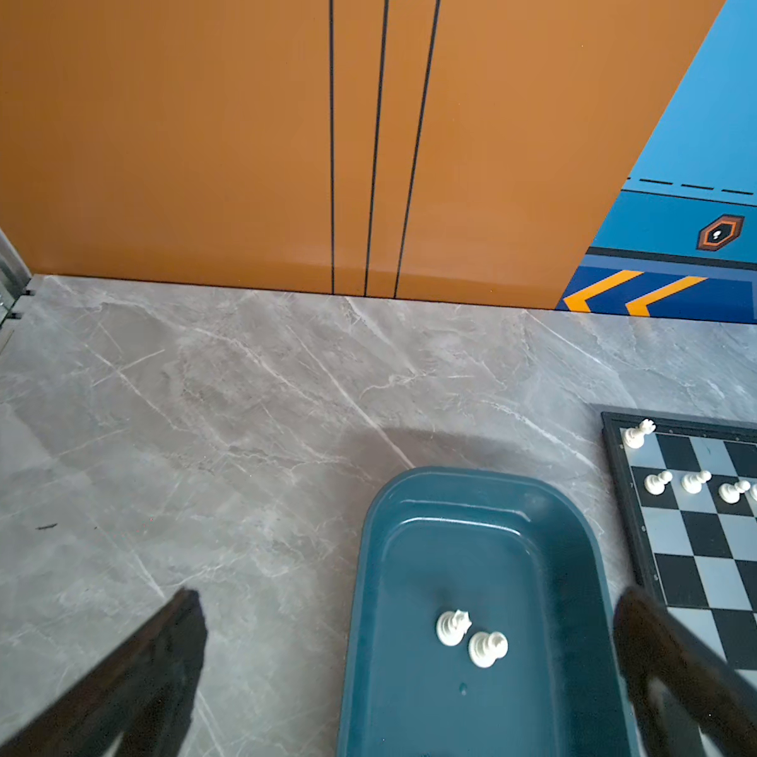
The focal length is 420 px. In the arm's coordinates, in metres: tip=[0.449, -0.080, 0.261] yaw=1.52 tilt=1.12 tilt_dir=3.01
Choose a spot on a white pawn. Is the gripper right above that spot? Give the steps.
White pawn: pixel (487, 645)
Going straight down, the gripper lands at: (357, 677)
Error right in the picture: about 0.085 m
Error up in the picture: about 0.017 m
Picture right, in the arm's axes = (cos(yaw), sin(yaw)) = (cos(1.52), sin(1.52)) = (0.051, 0.999)
Picture up, in the arm's axes = (-sin(yaw), cos(yaw)) = (-0.999, 0.051)
Move = error right * picture right + error up * picture up = 0.085 * (0.051, 0.999) + 0.017 * (-0.999, 0.051) = (-0.013, 0.086) m
New position = tip + move = (0.449, -0.080) + (-0.013, 0.086) = (0.436, 0.006) m
Length of the move = sqrt((-0.013)^2 + 0.086^2) = 0.087 m
Lined up (within 0.02 m)? 0.087 >= 0.02, so no
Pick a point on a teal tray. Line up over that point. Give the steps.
Teal tray: pixel (479, 542)
Going straight down, the gripper lands at: (357, 677)
Error right in the picture: about 0.096 m
Error up in the picture: about 0.088 m
Picture right, in the arm's axes = (cos(yaw), sin(yaw)) = (cos(1.52), sin(1.52)) = (0.051, 0.999)
Picture up, in the arm's axes = (-sin(yaw), cos(yaw)) = (-0.999, 0.051)
Move = error right * picture right + error up * picture up = 0.096 * (0.051, 0.999) + 0.088 * (-0.999, 0.051) = (-0.083, 0.100) m
New position = tip + move = (0.449, -0.080) + (-0.083, 0.100) = (0.366, 0.020) m
Length of the move = sqrt((-0.083)^2 + 0.100^2) = 0.130 m
Lined up to begin with (within 0.02 m)? 0.130 >= 0.02, so no
